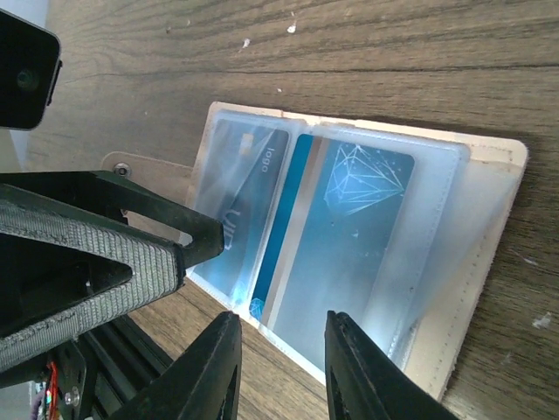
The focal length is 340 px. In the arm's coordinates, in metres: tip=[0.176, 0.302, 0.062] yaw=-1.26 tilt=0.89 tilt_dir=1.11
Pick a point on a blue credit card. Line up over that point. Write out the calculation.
Blue credit card: pixel (247, 152)
Where the gripper would land: (355, 315)
Gap right in the image ~ -0.056 m
Gap up in the image ~ 0.071 m
Image right, in the arm's axes = (cos(yaw), sin(yaw)) = (cos(-1.26), sin(-1.26)) = (0.306, -0.952)
Image up, in the arm's axes = (-sin(yaw), cos(yaw)) = (0.952, 0.306)
Move = gap right * image right + gap up * image up = -0.056 * (0.306, -0.952) + 0.071 * (0.952, 0.306) = (0.050, 0.075) m
Goal = tip + move = (0.176, 0.302) + (0.050, 0.075) = (0.226, 0.377) m
Distance to move = sqrt(0.050**2 + 0.075**2) = 0.090 m
Already lined up (within 0.02 m)? 0.090 >= 0.02, so no
